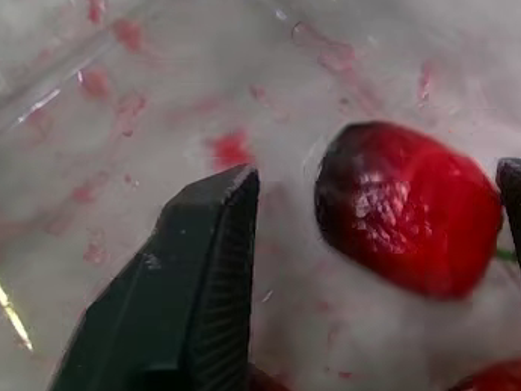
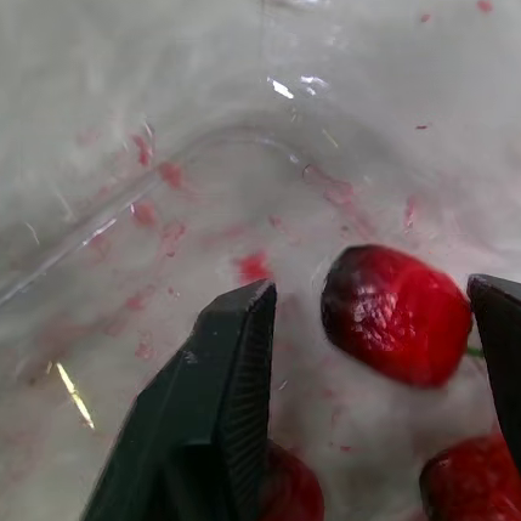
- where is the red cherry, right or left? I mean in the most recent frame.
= right
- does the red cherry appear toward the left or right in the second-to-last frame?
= right
